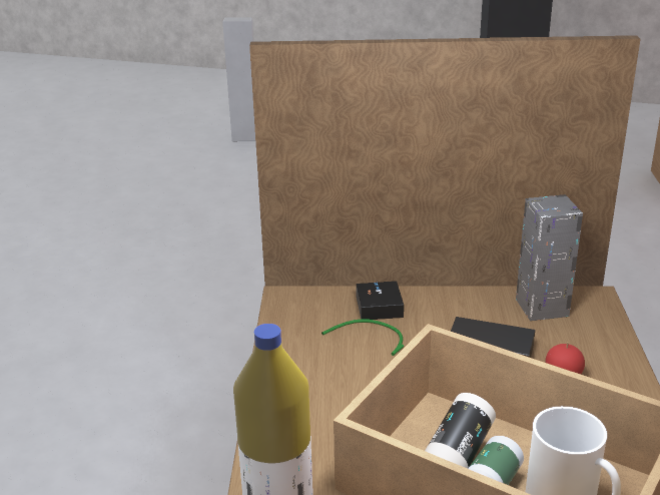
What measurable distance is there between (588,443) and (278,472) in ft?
1.377

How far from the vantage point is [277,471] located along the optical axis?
3.458 ft

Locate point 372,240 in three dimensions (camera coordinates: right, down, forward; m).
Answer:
(0.081, -0.013, 1.742)

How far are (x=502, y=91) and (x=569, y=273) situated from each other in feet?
1.105

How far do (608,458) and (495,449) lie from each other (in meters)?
0.177

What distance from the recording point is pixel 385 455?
113.9 cm

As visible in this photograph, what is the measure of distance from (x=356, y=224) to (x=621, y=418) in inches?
26.29

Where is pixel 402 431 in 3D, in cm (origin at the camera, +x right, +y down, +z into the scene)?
(10.5, 26.9, 132.0)

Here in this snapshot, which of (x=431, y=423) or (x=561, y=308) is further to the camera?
(x=561, y=308)

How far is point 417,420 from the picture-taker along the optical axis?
134.0 centimetres

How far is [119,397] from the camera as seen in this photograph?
2459 mm

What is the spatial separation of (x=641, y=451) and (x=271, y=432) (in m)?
0.530

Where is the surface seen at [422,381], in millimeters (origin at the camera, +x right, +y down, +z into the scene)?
(139, 202, 1363)

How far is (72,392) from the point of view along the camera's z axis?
2481mm

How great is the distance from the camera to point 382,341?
1.523 meters

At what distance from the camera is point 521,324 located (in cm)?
156.0

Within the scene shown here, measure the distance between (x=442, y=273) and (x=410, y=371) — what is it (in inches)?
19.26

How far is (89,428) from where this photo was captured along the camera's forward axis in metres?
2.348

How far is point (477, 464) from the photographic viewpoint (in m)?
1.186
